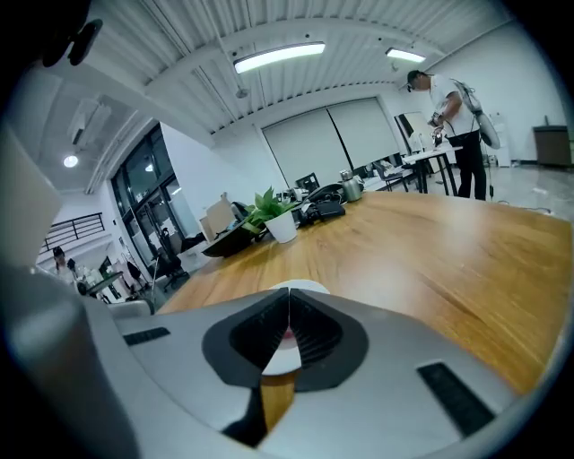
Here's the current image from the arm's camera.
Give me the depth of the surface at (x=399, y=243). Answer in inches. 8.1 inches
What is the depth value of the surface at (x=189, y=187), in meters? 2.957 meters
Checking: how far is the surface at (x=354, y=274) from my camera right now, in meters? 0.199 meters
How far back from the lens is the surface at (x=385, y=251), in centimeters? 21.0 centimeters
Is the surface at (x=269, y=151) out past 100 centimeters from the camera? yes
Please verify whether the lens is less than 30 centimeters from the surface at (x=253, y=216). no
